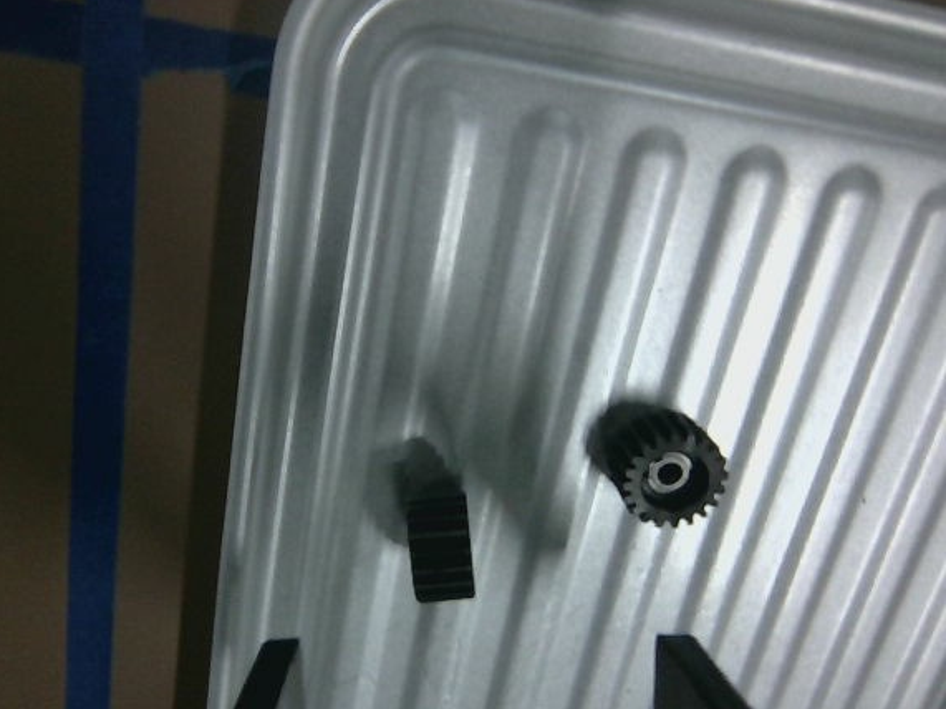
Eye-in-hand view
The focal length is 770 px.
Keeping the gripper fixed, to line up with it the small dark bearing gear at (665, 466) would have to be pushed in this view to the left.
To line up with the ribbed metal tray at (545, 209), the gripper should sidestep right.
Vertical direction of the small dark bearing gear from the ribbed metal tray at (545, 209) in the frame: down
